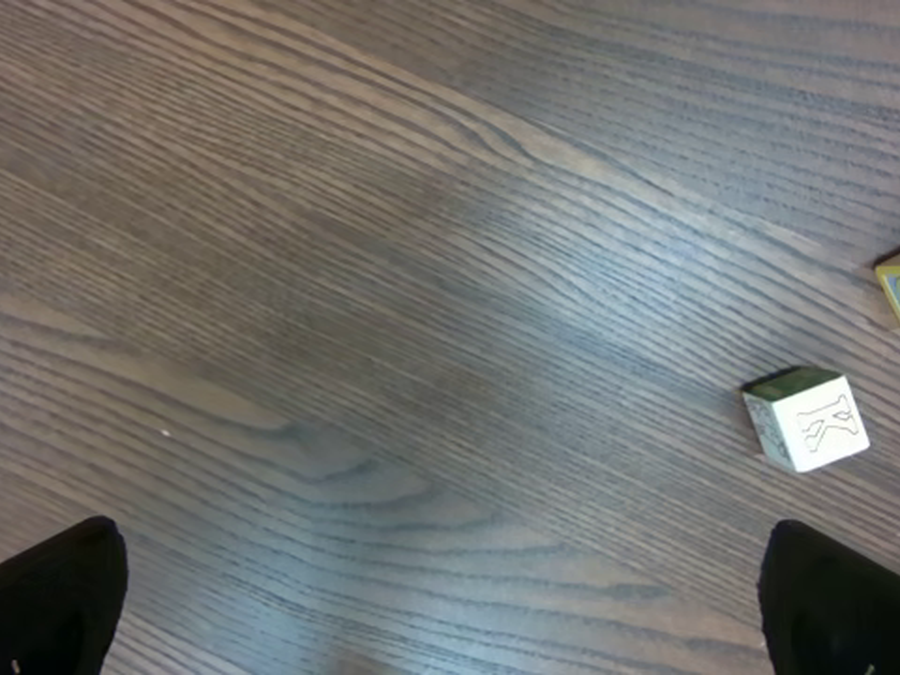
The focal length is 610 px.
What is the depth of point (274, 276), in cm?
27.2
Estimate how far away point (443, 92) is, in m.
0.26
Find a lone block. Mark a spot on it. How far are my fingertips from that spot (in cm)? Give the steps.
Where the fingertips would meet: at (427, 554), depth ≈ 9.5 cm
Lone block: at (807, 417), depth ≈ 23.3 cm
Forward = object depth − fingertip depth = 23.3 − 9.5 = 13.8 cm
Right of the fingertips ≈ 14.5 cm
Down from the fingertips ≈ -0.4 cm
Total distance = √(forward² + right² + down²) = √(13.8² + 14.5² + (-0.4)²) = 20.0 cm
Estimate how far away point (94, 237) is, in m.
0.28
